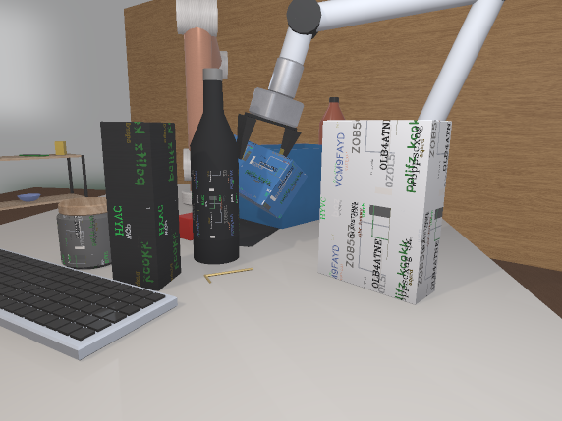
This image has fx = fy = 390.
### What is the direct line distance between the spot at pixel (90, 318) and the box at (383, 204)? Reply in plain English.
I'd say 36.2 centimeters.

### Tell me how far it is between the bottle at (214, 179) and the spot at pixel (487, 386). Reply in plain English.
That's roughly 42.8 centimeters.

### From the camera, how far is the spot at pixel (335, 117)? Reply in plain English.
It's roughly 118.8 centimeters from the lens.

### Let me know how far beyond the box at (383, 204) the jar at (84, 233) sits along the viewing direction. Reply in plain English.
Depth difference is 7.8 centimeters.

